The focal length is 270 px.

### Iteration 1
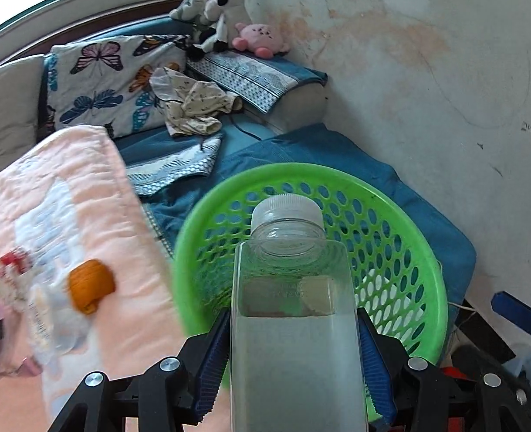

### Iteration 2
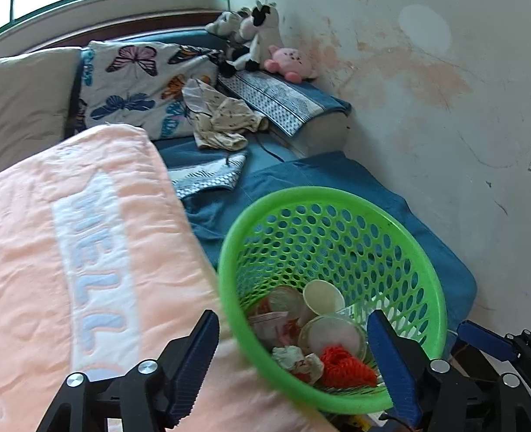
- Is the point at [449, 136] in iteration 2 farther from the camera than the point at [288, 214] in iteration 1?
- yes
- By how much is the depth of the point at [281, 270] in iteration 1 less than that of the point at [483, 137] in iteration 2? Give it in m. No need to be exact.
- 0.45 meters
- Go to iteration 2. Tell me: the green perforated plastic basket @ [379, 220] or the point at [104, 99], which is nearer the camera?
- the green perforated plastic basket @ [379, 220]
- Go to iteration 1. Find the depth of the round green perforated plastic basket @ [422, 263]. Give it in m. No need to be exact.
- 0.26 meters
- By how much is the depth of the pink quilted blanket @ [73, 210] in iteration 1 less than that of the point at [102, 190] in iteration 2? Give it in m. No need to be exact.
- 0.06 meters
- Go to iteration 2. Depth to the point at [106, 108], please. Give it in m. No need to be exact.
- 0.84 meters
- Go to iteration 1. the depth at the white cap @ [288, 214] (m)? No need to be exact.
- 0.13 meters
